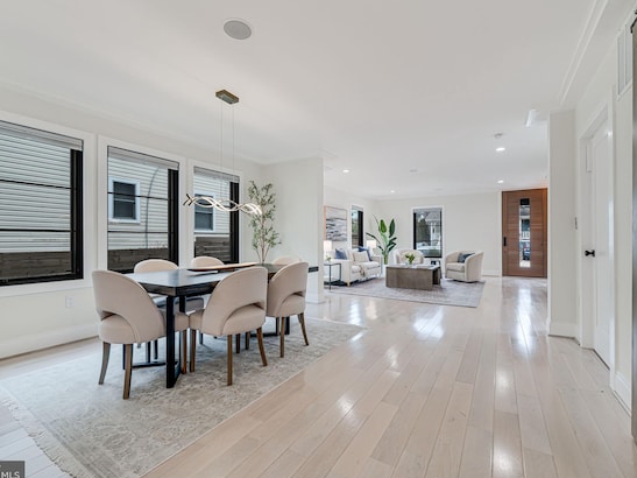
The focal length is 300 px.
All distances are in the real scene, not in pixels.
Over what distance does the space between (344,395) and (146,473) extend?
1200 mm

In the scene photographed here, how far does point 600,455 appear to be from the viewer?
1474mm

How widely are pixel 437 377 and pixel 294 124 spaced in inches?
126

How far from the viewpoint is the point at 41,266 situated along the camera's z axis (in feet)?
10.0

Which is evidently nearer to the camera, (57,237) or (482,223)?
(57,237)

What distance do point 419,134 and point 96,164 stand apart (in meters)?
4.08

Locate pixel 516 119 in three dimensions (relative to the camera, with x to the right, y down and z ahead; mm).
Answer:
(2440, -1474, 3664)

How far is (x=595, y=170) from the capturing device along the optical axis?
2.86m

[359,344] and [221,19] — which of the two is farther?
[359,344]

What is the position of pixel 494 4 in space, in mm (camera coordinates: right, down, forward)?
(1094, -1461, 1846)

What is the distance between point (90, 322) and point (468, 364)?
3.93 metres

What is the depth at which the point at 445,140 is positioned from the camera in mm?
4430

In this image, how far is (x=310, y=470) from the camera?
1.39m

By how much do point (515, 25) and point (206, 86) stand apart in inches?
101

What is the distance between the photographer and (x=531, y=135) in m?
4.27

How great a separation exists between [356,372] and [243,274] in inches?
48.0

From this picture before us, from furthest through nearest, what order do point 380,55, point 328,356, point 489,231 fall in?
point 489,231, point 328,356, point 380,55

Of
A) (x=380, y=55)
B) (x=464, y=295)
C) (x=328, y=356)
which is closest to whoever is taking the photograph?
(x=380, y=55)

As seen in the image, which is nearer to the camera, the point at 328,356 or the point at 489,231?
the point at 328,356

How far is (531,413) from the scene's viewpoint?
1840 mm

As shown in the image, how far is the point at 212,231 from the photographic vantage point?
16.2 ft

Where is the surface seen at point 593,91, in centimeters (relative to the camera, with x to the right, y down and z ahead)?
(242, -130, 262)

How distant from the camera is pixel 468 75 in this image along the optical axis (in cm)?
266
